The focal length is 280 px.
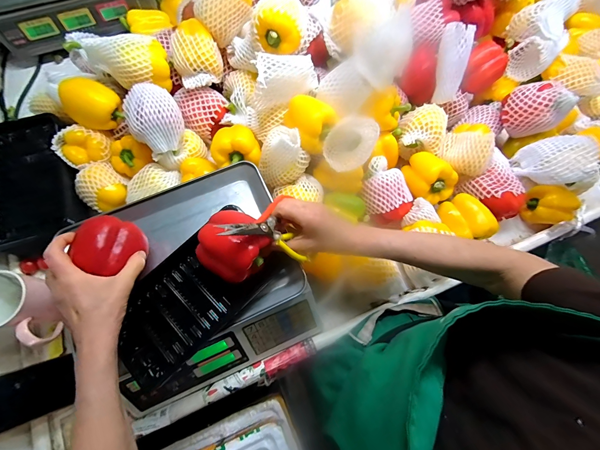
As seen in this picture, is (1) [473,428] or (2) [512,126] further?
(2) [512,126]

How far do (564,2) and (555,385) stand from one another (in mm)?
893

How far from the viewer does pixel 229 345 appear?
0.433m

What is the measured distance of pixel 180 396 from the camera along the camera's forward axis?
0.441m

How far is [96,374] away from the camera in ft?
0.931

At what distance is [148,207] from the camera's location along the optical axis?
429 millimetres

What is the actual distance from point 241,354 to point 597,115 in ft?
2.974

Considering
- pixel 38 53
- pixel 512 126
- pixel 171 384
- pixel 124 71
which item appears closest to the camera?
pixel 171 384

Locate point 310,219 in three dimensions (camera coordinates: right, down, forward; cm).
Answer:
(1.3, -0.7, 36.2)

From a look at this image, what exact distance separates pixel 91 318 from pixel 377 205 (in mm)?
451

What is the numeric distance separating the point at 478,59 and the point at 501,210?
0.995ft

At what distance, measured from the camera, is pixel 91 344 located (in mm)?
295

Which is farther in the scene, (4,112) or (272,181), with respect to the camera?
(4,112)

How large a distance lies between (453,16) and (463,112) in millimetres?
189

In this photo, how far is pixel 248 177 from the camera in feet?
1.492

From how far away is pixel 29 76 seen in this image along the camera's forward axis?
2.162ft

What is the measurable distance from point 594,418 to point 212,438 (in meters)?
0.554

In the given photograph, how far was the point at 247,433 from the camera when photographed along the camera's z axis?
40.4cm

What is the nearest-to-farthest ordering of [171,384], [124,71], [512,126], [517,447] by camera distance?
[517,447], [171,384], [124,71], [512,126]

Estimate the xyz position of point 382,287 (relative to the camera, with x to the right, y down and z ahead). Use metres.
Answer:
(0.141, 0.106, 0.470)

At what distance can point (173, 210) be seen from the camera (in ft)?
1.462

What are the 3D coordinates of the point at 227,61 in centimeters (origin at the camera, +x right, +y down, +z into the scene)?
(-14.9, -33.7, 57.2)

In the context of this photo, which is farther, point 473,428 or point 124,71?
point 124,71
